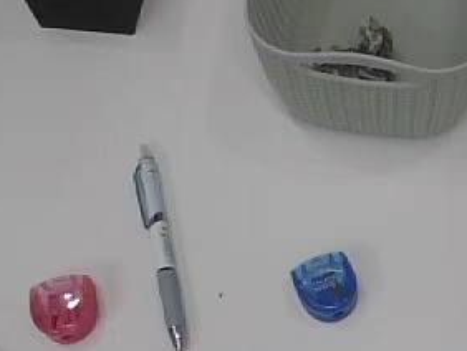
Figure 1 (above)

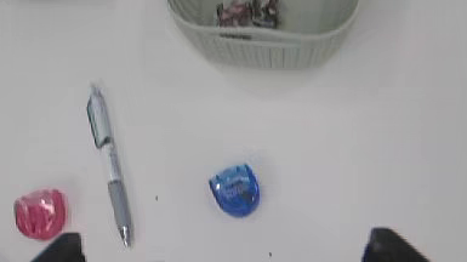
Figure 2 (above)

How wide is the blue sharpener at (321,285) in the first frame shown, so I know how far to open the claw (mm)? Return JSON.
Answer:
{"estimate_mm": 37}
